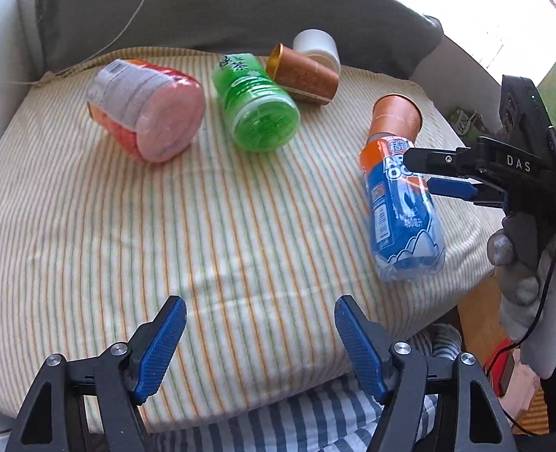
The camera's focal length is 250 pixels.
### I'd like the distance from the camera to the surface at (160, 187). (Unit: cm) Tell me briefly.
Estimated at 19.3cm.

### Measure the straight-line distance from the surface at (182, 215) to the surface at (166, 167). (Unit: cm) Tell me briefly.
Somewhere around 5.5cm.

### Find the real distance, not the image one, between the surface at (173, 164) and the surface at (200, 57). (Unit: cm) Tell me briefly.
Somewhere around 24.3cm.

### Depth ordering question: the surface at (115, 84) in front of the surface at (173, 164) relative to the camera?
yes

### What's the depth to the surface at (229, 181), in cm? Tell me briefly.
Approximately 21.2cm.

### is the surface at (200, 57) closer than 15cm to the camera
no

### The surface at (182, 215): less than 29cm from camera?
yes

